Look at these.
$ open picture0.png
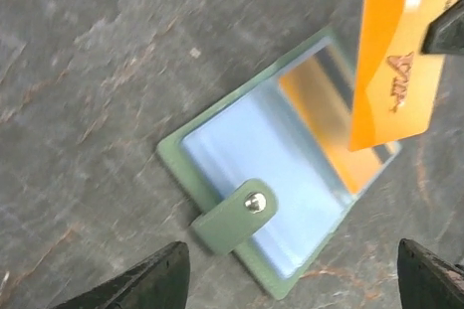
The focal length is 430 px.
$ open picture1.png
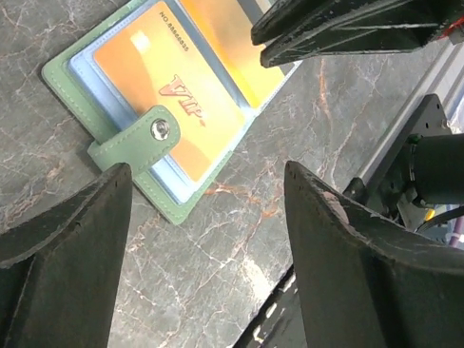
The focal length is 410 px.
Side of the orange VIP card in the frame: left.
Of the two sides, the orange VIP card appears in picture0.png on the right.
